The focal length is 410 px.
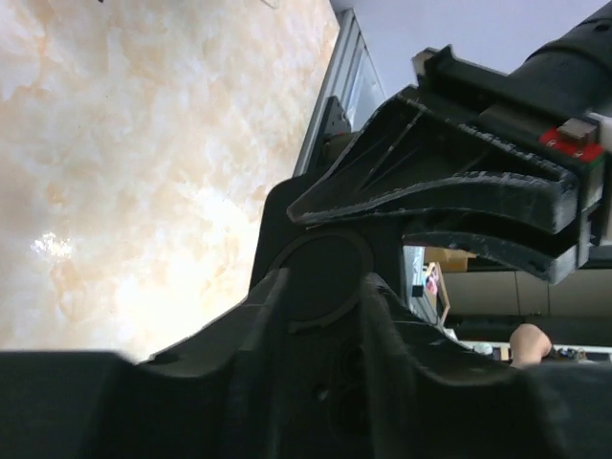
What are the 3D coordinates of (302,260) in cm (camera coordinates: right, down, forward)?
(-0.1, 1.5, 19.4)

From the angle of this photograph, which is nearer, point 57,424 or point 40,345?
point 57,424

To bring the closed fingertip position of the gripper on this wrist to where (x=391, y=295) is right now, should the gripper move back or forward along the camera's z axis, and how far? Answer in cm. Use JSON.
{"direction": "back", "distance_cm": 3.2}

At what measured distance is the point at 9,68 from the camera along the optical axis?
23.1 cm

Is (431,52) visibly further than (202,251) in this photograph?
No

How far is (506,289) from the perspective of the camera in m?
4.333

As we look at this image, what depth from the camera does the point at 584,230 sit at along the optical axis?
0.152m

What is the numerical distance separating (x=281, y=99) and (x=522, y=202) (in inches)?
15.31

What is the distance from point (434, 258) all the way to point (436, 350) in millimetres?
3468

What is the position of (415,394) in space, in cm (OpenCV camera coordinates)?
(1.4, 2.0, 5.0)

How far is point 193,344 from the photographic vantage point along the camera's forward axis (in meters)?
0.084

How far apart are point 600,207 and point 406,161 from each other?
0.079 meters

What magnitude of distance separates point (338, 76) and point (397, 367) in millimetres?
636

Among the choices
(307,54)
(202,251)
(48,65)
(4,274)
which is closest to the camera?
(4,274)

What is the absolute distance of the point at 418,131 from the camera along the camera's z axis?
0.620 ft

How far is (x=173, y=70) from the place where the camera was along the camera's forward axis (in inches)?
13.39

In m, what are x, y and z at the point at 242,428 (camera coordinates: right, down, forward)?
(-0.010, 0.030, 0.063)

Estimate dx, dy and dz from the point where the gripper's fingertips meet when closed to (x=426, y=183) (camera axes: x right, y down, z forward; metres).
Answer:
(0.043, -0.038, 0.017)

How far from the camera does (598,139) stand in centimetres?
13.5

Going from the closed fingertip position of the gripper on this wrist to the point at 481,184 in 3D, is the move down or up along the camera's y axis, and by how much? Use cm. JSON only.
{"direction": "up", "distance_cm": 3.6}

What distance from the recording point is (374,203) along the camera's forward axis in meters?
0.182

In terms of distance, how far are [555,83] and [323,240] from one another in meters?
0.117

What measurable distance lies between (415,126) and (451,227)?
0.049m

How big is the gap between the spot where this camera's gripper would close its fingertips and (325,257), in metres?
0.041

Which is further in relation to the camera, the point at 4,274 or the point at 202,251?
the point at 202,251

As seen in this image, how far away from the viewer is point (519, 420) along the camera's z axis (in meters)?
0.031

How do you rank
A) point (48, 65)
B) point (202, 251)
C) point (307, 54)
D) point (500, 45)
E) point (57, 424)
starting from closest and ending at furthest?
point (57, 424) → point (48, 65) → point (202, 251) → point (307, 54) → point (500, 45)
